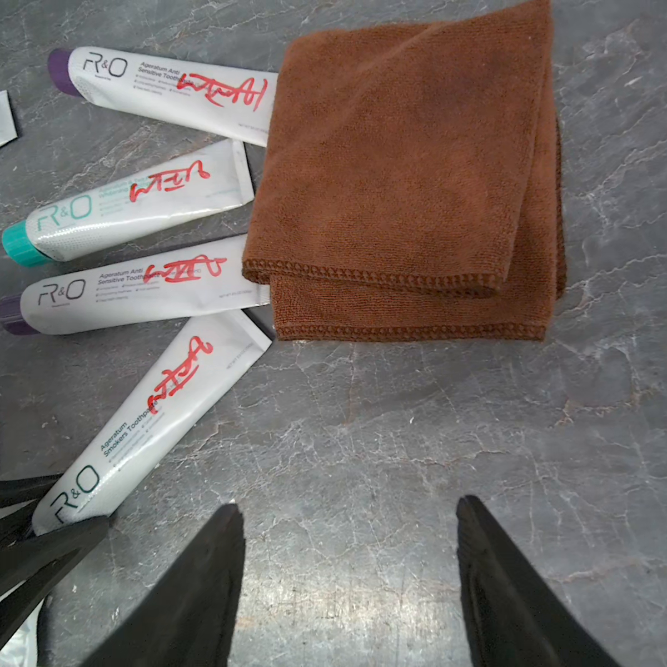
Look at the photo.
(1) To keep the white toothpaste tube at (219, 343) in view, which half of the photo should you cover, the left or right?
Solution: Right
(2) Splitting the image down the middle, would the right piece hold less or more of the white toothpaste tube than the left piece?
Solution: Less
